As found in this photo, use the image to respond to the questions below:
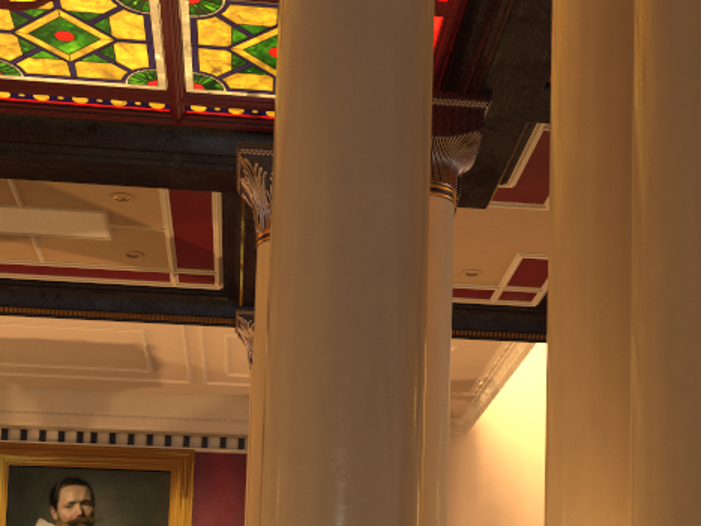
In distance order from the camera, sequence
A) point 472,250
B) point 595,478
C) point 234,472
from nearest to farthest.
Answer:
point 595,478
point 472,250
point 234,472

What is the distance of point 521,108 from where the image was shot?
8353 millimetres

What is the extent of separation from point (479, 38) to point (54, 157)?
118 inches

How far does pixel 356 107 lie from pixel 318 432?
697mm

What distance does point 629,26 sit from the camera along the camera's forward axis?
4013 millimetres

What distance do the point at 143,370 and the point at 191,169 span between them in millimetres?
6444

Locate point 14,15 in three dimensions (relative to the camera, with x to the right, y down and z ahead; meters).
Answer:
(-1.94, -1.34, 8.14)

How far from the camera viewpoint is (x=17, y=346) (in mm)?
14596

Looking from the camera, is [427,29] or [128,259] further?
[128,259]

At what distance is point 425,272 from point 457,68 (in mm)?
5646

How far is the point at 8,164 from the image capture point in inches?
366

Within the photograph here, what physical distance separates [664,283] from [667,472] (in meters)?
0.42

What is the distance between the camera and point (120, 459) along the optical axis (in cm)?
1630

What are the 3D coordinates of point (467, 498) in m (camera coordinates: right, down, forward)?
(1.53, 2.98, 16.81)

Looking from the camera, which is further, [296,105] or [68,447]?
[68,447]

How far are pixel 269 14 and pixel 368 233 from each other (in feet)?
17.7

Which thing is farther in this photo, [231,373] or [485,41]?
[231,373]

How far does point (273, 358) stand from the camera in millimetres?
2824

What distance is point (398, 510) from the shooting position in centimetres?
267

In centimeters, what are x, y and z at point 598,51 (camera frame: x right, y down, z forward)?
(70, -58, 400)

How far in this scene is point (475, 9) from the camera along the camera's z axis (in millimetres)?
7844

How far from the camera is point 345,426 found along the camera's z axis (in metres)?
2.68

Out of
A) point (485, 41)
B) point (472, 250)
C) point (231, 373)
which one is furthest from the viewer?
point (231, 373)
